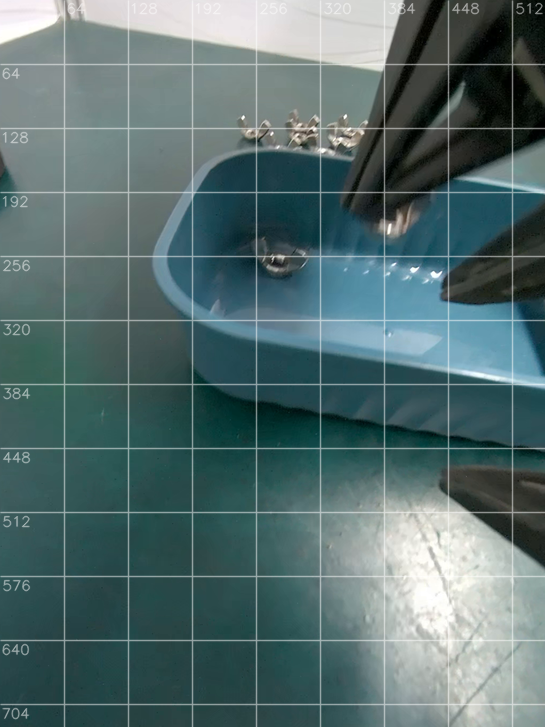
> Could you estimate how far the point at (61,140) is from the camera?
34 centimeters.
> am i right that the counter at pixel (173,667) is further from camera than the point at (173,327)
No.
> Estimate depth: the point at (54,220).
26 centimeters.
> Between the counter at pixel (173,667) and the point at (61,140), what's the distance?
42 centimeters.
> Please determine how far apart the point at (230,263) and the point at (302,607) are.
20 centimeters.
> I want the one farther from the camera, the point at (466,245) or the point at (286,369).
The point at (466,245).
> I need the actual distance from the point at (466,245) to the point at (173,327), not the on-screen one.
20 centimeters.
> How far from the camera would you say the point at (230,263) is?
25 centimeters.
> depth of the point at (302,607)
13 centimeters.
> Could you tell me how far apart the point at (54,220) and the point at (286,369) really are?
22 centimeters.
